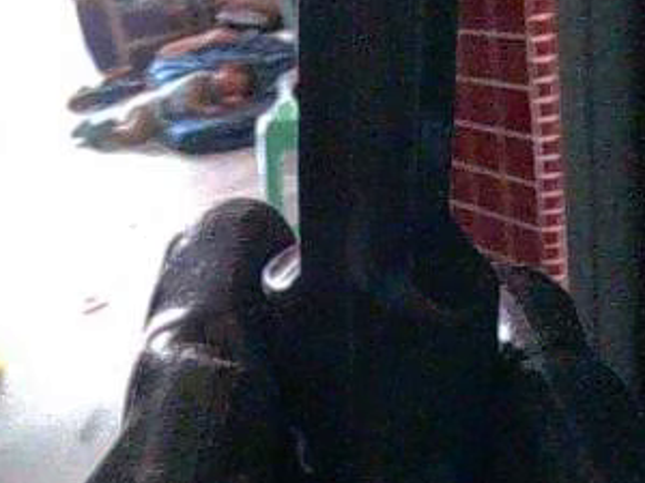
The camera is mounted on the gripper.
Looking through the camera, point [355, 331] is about 74 mm away.
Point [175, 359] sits 74 mm from the camera.
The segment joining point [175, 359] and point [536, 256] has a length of 893 mm.
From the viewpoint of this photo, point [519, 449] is 73 mm away.
